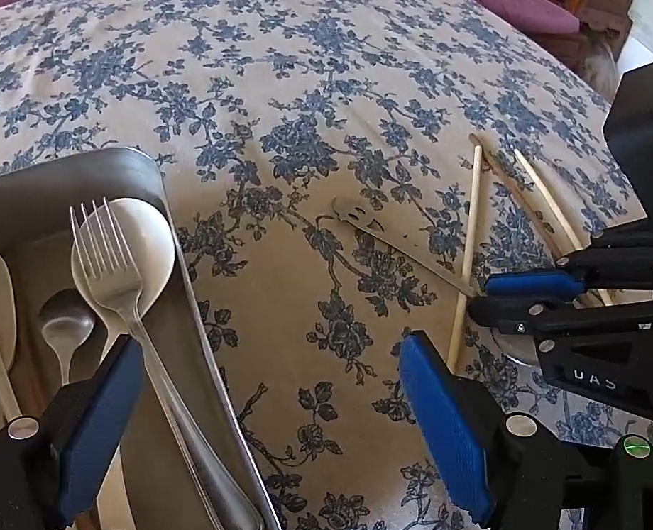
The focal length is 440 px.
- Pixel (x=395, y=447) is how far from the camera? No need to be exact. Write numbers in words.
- one hundred eighty-seven millimetres
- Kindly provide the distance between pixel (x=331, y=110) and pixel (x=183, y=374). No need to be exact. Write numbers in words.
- two hundred thirty-one millimetres
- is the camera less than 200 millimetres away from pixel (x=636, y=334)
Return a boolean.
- true
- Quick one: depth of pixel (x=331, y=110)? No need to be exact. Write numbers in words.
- three hundred twenty-seven millimetres
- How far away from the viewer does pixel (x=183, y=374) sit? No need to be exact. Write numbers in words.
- one hundred ninety-one millimetres
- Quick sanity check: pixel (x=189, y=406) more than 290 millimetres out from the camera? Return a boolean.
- false
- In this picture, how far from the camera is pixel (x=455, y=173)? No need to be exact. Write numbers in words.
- three hundred five millimetres
